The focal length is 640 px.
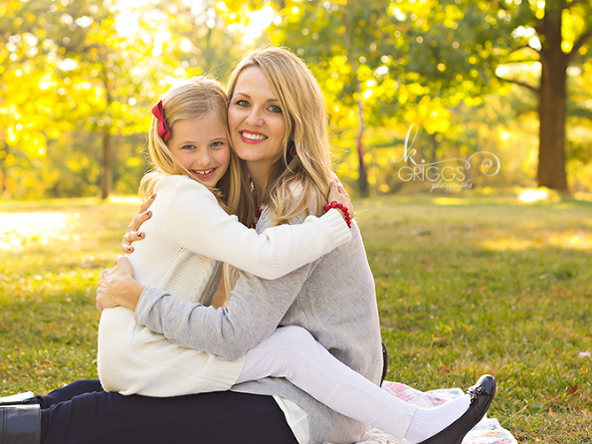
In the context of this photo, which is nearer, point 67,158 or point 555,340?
point 555,340

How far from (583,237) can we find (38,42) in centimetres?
1852

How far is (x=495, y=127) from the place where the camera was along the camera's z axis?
34.0 meters

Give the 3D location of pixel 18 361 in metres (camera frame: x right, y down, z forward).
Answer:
(-1.68, 0.84, 3.80)

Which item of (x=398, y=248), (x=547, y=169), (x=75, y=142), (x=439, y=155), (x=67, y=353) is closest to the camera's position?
(x=67, y=353)

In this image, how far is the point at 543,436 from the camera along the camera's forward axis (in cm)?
294

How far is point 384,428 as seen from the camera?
2.53 m

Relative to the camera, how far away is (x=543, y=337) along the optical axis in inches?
172

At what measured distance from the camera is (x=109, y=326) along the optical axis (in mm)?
2466

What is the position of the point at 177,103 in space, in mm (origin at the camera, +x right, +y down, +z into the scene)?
(-493, -495, 2643)

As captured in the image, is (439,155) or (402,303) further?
(439,155)

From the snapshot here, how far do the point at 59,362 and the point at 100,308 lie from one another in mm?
1527

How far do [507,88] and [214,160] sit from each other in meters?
18.4

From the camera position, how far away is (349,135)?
2340cm

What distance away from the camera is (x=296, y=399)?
247 centimetres

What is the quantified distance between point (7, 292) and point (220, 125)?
3611mm

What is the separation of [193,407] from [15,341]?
2.29 m

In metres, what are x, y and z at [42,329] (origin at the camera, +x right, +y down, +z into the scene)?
(-1.79, 0.75, 4.43)

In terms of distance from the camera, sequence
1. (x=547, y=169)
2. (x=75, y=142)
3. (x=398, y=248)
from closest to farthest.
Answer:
1. (x=398, y=248)
2. (x=547, y=169)
3. (x=75, y=142)

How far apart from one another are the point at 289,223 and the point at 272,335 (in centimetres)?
44

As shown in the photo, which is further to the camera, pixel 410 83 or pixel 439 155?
pixel 439 155

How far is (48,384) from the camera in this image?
11.5 feet

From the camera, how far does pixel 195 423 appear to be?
242 cm
